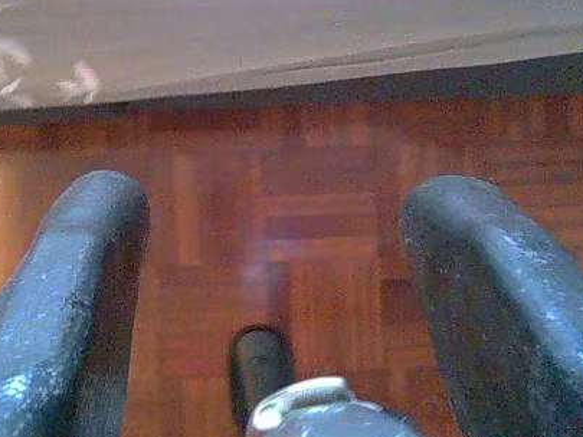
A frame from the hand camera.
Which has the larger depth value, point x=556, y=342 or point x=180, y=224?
point x=180, y=224
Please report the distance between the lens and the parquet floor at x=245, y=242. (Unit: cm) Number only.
67.4
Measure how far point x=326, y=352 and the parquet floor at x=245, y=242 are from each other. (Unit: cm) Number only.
15.6
